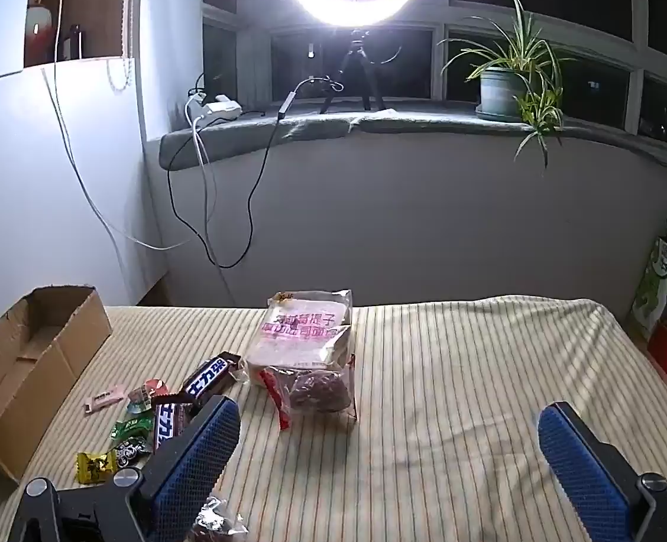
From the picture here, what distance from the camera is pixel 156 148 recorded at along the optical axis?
70.4 cm

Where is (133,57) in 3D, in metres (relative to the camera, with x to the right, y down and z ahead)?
(-0.449, -0.463, 0.600)

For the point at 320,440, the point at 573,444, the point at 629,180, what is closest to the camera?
the point at 573,444

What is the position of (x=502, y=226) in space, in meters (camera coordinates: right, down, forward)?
(0.338, -0.095, 0.678)

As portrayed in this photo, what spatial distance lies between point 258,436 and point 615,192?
798 mm

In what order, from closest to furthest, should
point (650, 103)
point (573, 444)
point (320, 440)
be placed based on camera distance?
point (573, 444), point (320, 440), point (650, 103)

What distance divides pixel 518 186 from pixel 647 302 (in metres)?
0.470

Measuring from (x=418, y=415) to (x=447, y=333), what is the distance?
11.4 cm

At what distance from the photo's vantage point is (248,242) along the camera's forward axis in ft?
2.534

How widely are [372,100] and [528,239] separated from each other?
0.456 m

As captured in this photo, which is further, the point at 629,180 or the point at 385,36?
the point at 385,36

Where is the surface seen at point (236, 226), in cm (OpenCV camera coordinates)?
(-20.9, -9.6, 75.9)

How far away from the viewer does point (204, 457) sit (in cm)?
8.3

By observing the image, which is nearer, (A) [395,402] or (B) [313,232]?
(A) [395,402]

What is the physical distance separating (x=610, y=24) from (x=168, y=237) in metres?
1.789

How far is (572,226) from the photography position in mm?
649

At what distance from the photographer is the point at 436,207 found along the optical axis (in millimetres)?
682

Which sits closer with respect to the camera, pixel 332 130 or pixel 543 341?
pixel 543 341

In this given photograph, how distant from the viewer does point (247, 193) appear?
0.721m

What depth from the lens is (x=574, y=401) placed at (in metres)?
0.258

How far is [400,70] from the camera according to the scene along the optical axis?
1249 millimetres

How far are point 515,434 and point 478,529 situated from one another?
3.62 inches

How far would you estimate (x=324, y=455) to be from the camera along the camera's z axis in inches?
9.98
